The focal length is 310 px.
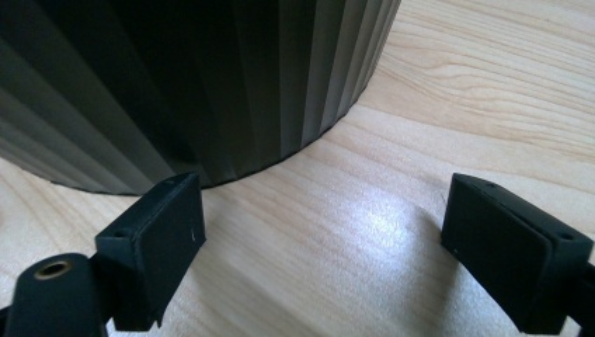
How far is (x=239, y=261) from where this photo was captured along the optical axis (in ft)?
0.32

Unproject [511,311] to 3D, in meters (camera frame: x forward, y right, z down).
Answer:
(0.065, 0.046, 0.031)

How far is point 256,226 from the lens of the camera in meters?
0.10

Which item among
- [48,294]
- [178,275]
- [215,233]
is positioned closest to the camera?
[48,294]

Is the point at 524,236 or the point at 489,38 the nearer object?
the point at 524,236

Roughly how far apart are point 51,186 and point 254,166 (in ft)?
0.24

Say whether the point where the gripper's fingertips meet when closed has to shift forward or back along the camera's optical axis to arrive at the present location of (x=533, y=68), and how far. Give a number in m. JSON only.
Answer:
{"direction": "forward", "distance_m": 0.028}

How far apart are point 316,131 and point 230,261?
0.05m

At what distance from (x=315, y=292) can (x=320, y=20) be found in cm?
7.5

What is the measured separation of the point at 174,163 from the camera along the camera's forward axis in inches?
3.28

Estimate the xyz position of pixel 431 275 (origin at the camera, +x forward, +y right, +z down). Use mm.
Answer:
(95, 42, 34)

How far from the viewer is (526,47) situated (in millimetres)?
147

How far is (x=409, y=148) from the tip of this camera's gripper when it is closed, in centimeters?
3.8

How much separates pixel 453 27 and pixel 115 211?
174 mm

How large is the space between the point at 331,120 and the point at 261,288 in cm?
6.3

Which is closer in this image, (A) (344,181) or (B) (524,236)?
(B) (524,236)

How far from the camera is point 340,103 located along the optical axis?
0.11 metres

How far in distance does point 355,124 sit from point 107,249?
0.10 metres

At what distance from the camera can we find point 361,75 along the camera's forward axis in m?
0.11

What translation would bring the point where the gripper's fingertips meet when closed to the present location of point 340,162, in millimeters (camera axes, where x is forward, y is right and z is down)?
(2, 7, -9)

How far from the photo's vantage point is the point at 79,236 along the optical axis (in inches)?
3.94

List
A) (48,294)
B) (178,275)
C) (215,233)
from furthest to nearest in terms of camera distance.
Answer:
(215,233), (178,275), (48,294)

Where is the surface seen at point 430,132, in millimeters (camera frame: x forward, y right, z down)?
(122, 53, -14)

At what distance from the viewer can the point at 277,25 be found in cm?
6.1

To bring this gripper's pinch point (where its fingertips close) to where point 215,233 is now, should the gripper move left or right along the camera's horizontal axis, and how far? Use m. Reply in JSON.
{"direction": "left", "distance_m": 0.036}

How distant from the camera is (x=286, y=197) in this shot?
0.11 meters
